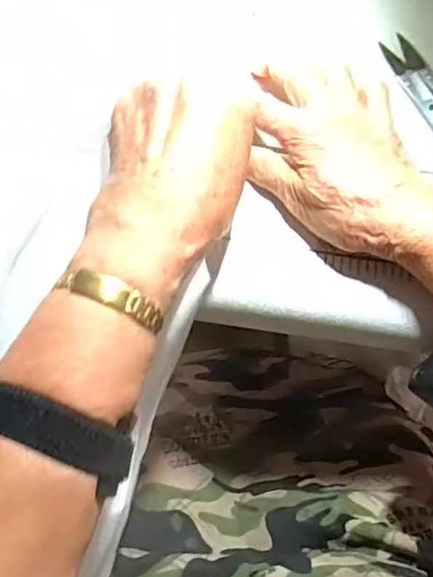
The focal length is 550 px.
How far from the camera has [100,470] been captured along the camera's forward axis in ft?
0.755

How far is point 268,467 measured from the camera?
53.1cm

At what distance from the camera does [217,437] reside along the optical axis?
20.68 inches

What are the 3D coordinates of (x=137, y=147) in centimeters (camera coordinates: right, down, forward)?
(-3.7, -6.7, 27.2)

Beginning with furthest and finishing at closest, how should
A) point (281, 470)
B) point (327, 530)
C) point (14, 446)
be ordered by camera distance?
1. point (281, 470)
2. point (327, 530)
3. point (14, 446)

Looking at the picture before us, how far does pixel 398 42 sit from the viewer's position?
38.4cm

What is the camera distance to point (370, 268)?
320mm

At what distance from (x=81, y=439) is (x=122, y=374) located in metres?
0.032

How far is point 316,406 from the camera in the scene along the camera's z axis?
55.4 centimetres

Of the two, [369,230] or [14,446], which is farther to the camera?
[369,230]

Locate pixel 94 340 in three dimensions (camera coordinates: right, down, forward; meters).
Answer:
(-0.051, 0.023, 0.235)

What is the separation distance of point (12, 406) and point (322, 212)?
7.21 inches

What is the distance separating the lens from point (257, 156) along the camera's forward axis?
1.081 feet

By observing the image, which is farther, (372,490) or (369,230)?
(372,490)

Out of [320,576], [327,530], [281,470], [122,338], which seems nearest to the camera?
[122,338]

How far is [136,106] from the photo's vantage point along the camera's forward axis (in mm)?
279

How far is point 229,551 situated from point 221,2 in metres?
0.438

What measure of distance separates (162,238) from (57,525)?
5.13 inches

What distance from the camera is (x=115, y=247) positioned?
25.4 centimetres

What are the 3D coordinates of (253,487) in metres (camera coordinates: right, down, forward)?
(0.035, 0.189, 0.509)

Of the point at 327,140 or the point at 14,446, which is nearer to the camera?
the point at 14,446

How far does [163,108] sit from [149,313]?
0.099 meters
